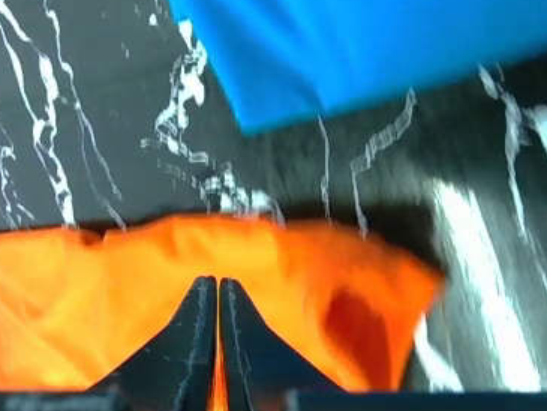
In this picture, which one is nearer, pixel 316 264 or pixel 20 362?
pixel 316 264

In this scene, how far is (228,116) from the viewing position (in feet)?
0.695

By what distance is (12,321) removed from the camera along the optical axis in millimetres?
381

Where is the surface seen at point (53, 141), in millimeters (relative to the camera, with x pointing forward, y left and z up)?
(292, 113, 33)

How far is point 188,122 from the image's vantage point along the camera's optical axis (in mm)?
226

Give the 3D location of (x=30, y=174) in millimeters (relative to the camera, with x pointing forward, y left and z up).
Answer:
(319, 136, 17)

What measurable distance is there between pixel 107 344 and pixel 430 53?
8.64 inches

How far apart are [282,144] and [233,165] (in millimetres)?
26

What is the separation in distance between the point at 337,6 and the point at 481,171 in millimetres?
58

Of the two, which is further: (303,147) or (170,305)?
(170,305)

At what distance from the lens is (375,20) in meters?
0.149

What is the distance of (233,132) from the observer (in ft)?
0.699

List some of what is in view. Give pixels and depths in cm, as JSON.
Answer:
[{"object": "orange t-shirt", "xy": [9, 297], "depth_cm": 37.5}]

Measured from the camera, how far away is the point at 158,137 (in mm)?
240

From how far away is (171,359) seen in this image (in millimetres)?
90

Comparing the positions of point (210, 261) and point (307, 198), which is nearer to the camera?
point (307, 198)

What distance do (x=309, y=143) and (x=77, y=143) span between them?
13.7 cm

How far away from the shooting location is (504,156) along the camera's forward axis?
0.514ft
